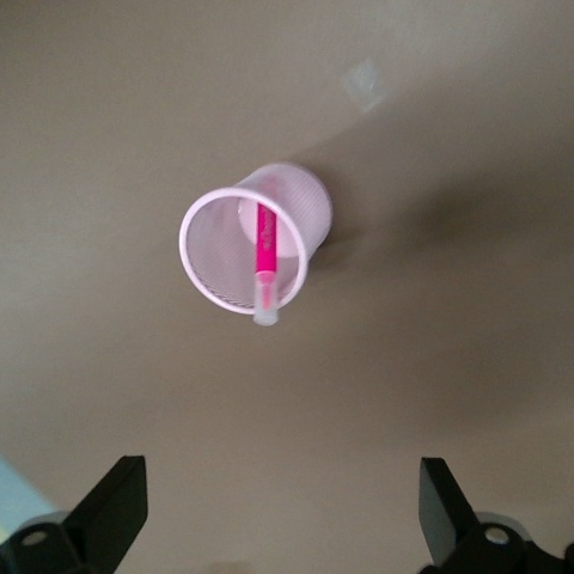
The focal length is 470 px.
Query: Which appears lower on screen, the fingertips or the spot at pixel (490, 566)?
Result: the spot at pixel (490, 566)
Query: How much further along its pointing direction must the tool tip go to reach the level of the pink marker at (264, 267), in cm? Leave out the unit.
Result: 14.9
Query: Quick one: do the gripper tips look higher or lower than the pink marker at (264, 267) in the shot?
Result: lower
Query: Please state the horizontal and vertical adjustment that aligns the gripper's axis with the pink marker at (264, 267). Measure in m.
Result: left by 0.023, up by 0.066
